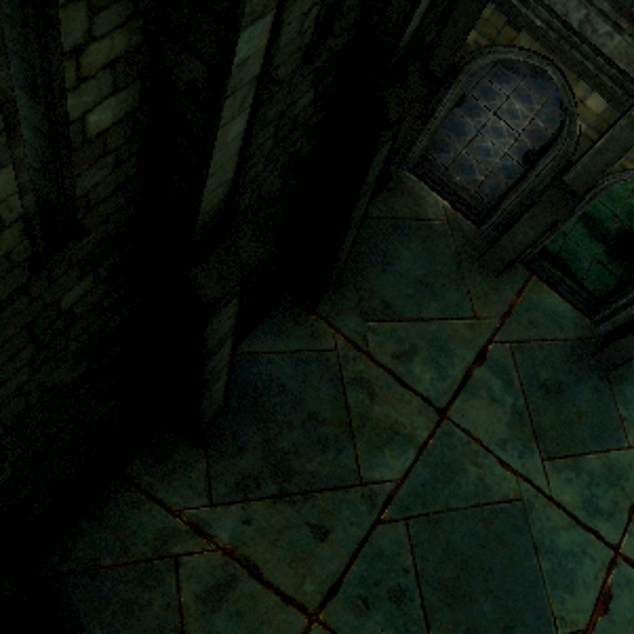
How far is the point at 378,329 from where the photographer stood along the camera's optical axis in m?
12.7

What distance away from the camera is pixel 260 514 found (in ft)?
36.2

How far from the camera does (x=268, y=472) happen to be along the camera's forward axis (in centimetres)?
1131

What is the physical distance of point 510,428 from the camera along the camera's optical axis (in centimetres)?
1260

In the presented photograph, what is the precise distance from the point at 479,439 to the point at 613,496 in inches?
121

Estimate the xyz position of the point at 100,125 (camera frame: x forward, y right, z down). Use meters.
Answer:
(4.55, -1.31, -1.22)

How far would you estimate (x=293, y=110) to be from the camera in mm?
7543

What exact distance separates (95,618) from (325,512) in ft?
11.3

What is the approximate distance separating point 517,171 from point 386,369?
633 centimetres

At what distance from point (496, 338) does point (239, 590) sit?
6.54 meters

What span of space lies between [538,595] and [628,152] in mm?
7811

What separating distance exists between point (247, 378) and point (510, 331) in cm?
539

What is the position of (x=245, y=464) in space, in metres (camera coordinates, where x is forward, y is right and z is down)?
(11.28, -1.02, 2.34)

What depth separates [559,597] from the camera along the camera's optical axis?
11.6 meters

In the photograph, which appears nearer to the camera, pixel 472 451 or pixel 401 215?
pixel 472 451

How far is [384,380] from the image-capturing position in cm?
1237

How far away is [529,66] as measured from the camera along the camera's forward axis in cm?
1675

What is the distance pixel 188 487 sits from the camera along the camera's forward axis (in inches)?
432

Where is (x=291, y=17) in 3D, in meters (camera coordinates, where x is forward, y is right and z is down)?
(5.73, -0.17, -2.53)
